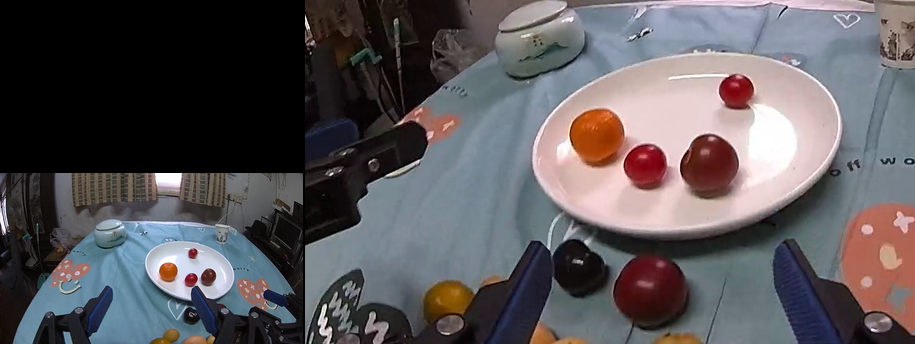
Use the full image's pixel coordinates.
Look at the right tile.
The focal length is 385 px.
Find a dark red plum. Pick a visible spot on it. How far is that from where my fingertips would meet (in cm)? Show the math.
Where the fingertips would meet: at (668, 253), depth ≈ 12.9 cm
Dark red plum: at (709, 165), depth ≈ 25.3 cm
Ahead = object depth - fingertip depth = 25.3 - 12.9 = 12.4 cm
Right of the fingertips ≈ 2.8 cm
Down from the fingertips ≈ -2.5 cm
Total distance = sqrt(ahead^2 + right^2 + down^2) = sqrt(12.4^2 + 2.8^2 + (-2.5)^2) = 13.0 cm
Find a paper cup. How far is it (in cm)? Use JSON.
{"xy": [900, 30], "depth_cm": 36.2}
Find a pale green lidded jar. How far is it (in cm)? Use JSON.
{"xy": [540, 39], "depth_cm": 48.9}
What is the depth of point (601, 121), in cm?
31.0
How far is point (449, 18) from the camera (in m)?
1.444
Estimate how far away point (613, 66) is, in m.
0.490
